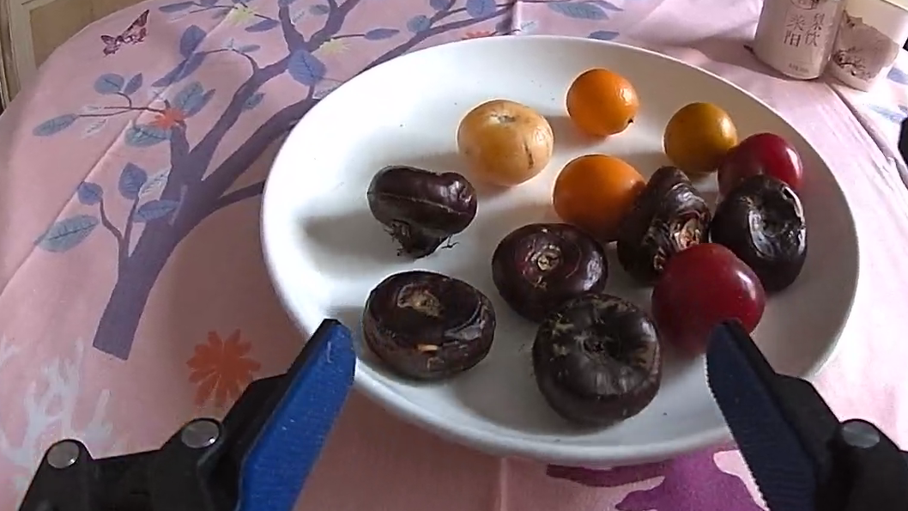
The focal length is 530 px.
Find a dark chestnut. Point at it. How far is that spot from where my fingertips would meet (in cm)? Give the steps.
Where the fingertips would meet: pixel (528, 328), depth ≈ 13.1 cm
Dark chestnut: pixel (596, 369), depth ≈ 14.9 cm
Forward = object depth - fingertip depth = 14.9 - 13.1 = 1.8 cm
Right of the fingertips ≈ 2.0 cm
Down from the fingertips ≈ 1.8 cm
Total distance = sqrt(forward^2 + right^2 + down^2) = sqrt(1.8^2 + 2.0^2 + 1.8^2) = 3.2 cm
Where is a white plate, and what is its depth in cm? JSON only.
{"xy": [331, 244], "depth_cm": 20.4}
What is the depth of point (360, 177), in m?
0.240
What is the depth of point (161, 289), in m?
0.191
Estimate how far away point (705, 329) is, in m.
0.172
